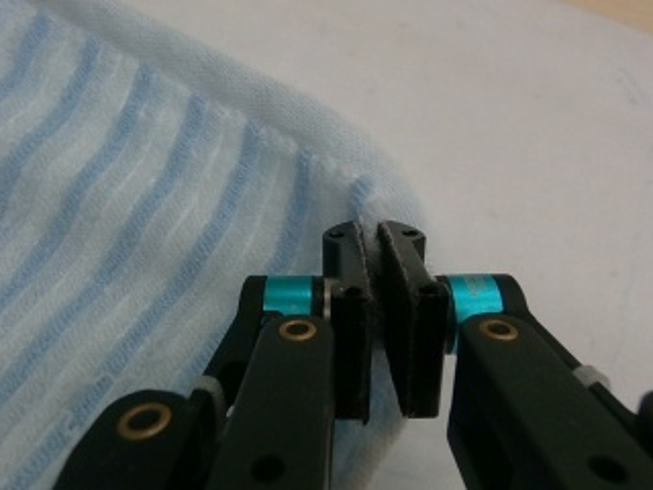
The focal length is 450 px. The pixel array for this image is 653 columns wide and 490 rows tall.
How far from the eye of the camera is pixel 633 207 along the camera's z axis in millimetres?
147

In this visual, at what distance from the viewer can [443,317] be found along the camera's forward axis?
76 millimetres

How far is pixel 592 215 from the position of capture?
0.14 meters

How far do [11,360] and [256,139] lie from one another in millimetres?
75

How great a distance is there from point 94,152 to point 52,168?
0.01m

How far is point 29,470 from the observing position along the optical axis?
8.6cm

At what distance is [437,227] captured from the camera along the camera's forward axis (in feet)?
0.45

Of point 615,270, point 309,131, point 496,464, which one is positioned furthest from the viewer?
point 615,270

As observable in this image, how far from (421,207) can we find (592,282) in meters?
0.06

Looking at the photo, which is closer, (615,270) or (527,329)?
(527,329)

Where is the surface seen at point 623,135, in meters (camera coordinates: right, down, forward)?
(0.108, -0.040, 0.161)

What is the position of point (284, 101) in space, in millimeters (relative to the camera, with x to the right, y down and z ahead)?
(-11, -38, 118)

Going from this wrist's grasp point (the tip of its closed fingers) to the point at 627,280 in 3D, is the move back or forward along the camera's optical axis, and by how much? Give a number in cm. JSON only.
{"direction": "forward", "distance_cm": 2.2}

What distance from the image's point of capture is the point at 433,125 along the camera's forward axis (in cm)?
15.7

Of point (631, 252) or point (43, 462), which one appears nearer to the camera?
point (43, 462)

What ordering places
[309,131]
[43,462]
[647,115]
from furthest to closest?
[647,115]
[309,131]
[43,462]

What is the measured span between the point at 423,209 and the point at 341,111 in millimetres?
47

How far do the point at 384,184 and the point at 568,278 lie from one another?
0.226 ft

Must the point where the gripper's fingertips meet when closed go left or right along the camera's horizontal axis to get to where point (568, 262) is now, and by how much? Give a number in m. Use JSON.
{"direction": "right", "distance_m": 0.066}

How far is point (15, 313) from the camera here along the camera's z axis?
9.7 cm

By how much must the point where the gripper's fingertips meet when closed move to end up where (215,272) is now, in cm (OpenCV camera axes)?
(-3.3, 0.0, -1.2)

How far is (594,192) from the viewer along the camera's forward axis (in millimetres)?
149

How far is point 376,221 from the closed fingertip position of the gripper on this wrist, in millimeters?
16

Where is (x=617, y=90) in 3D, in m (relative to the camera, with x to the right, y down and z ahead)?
(0.113, -0.060, 0.172)

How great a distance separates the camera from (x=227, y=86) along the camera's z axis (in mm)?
124
